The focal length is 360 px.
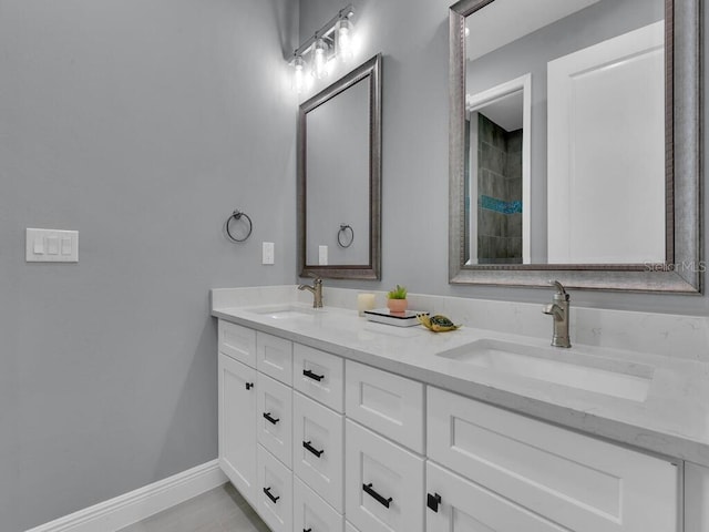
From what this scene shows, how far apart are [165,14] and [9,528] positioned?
2152mm

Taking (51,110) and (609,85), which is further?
(51,110)

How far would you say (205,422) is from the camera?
1.78 m

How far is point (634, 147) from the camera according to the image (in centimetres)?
97

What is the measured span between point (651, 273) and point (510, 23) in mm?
930

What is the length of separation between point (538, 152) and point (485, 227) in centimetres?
29

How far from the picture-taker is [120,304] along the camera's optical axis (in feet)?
5.02

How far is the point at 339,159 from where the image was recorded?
1.90 meters

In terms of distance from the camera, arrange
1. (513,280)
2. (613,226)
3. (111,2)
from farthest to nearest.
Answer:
1. (111,2)
2. (513,280)
3. (613,226)

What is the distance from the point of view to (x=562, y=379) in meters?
0.95

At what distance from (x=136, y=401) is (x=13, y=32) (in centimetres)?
149

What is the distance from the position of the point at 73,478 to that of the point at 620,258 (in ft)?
6.82

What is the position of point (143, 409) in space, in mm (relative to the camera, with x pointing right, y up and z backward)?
(-936, -636, -1596)

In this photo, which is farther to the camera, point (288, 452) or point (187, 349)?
point (187, 349)

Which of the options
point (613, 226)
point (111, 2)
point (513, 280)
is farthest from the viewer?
point (111, 2)

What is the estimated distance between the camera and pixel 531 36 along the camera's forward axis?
3.89 ft

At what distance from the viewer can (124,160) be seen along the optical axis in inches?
60.4

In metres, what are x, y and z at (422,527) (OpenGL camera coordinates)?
(0.15, -0.58, -0.80)

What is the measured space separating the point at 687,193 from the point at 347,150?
1.36 m

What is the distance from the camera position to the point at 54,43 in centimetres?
138

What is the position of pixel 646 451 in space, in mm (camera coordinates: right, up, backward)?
(423, -269, -522)

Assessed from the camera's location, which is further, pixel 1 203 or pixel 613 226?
pixel 1 203

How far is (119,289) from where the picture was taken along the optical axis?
1.53m
